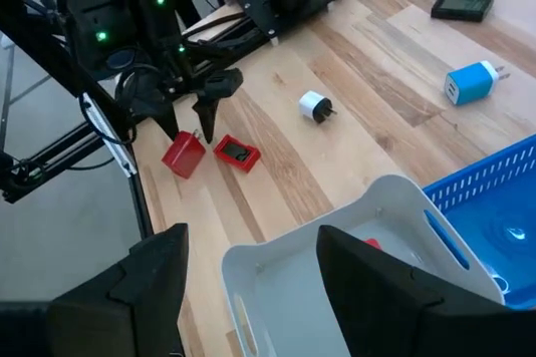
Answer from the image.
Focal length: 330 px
Operator: In a left-right mirrored copy of this photo, which side shows the pale grey tray @ (383, 201), left or right?
Robot: left
Operator: Which side should I shove the red block @ (185, 155) from, left or right, so it slides out of the frame across the more distant side edge?
Robot: left
